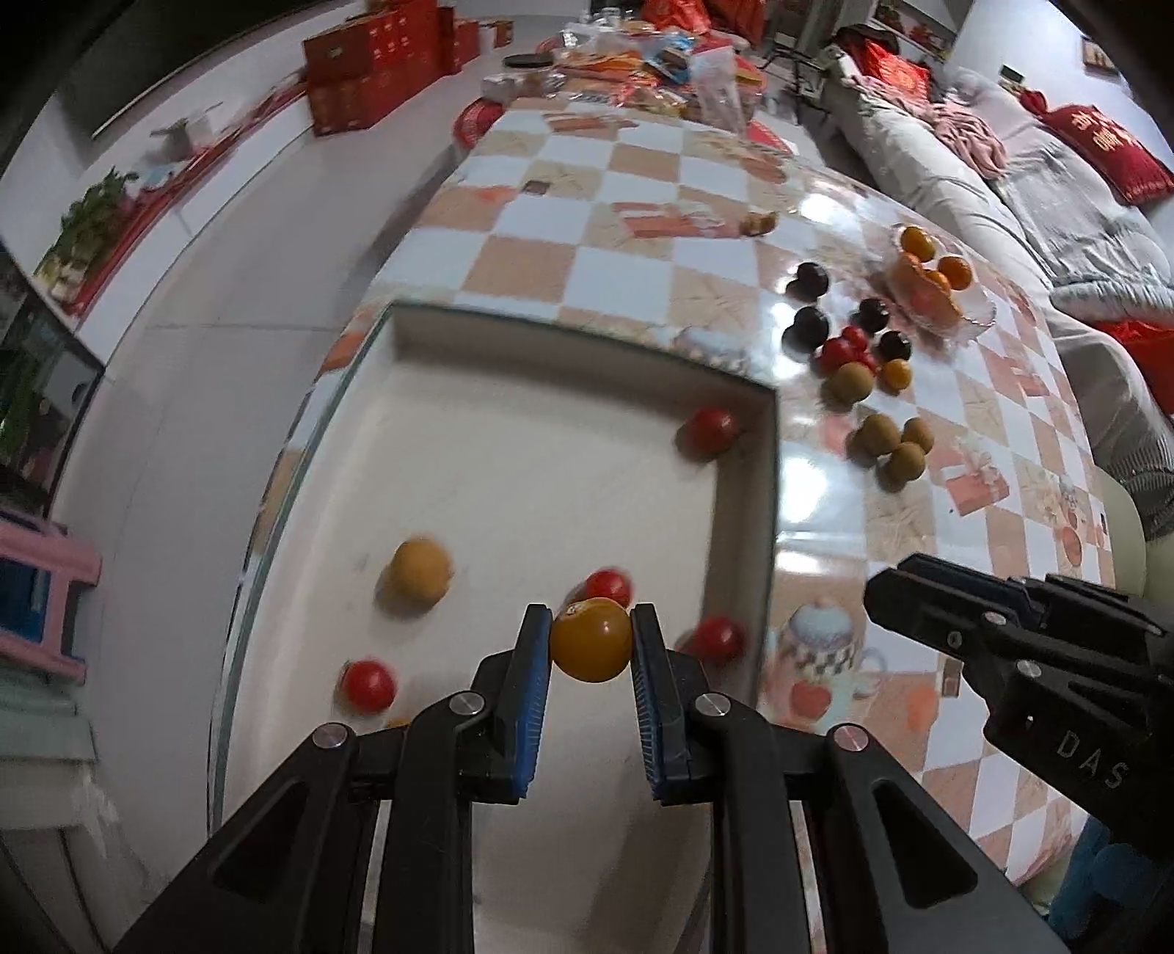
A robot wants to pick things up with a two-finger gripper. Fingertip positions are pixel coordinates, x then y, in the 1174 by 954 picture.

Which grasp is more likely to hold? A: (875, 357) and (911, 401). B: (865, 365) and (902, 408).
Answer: A

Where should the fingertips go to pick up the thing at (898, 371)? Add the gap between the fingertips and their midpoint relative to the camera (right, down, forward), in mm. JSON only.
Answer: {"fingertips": [[867, 345], [919, 413]], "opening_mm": 64, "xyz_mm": [221, -90, 269]}

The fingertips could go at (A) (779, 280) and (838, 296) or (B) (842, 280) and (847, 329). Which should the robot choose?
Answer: A

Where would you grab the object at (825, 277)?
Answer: [[776, 275], [839, 294]]

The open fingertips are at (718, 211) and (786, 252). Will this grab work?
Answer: No

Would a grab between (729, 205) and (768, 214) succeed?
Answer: No

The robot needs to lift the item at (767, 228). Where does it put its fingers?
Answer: [[726, 207], [791, 248]]

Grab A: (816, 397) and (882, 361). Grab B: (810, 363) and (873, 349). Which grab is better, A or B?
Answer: B

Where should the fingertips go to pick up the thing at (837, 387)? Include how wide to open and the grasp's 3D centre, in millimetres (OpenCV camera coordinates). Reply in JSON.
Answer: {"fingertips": [[813, 363], [870, 349]], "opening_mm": 68, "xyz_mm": [175, -101, 268]}

